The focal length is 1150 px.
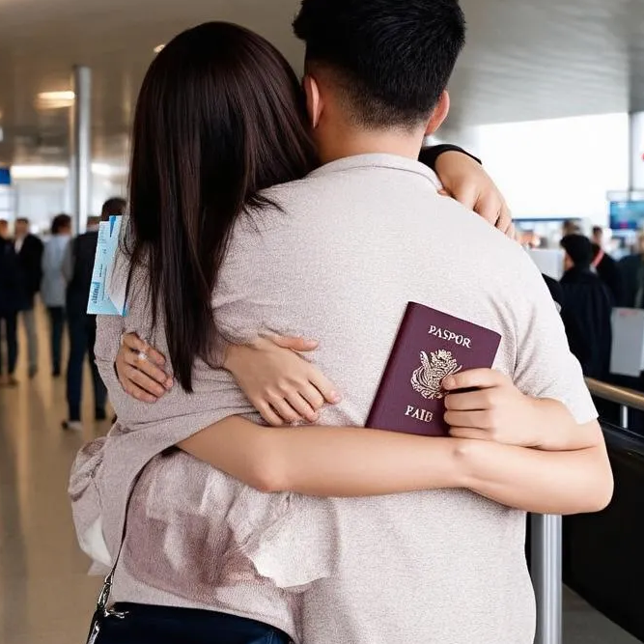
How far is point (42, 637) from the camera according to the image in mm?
4283

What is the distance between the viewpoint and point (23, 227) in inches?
724

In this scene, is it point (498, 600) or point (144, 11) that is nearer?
point (498, 600)

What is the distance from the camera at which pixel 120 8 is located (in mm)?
12713

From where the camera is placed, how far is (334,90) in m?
1.30

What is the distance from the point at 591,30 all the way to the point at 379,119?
11765 mm

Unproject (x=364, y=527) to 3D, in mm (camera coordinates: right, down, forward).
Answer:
(47, 225, 1251)

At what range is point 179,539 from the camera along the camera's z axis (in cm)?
128

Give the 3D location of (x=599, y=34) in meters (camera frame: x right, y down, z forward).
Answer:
(3.02, -3.14, 12.48)

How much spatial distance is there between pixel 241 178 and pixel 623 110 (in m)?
16.7

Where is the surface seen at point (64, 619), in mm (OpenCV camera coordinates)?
(-1007, 1163, 4512)

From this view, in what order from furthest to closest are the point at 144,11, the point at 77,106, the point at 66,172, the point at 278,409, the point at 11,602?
the point at 66,172
the point at 77,106
the point at 144,11
the point at 11,602
the point at 278,409

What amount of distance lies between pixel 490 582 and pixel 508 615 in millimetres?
52

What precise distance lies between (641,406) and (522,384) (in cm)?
157

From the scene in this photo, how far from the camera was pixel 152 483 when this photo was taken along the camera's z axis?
1308mm

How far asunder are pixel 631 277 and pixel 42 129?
15218 mm

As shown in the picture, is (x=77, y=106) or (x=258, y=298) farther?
(x=77, y=106)

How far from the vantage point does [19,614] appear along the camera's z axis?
460 cm

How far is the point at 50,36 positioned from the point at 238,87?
1385 centimetres

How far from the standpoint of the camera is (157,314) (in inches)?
51.6

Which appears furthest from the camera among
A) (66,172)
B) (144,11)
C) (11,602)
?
(66,172)

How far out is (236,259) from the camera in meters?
1.26

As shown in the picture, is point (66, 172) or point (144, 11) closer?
point (144, 11)
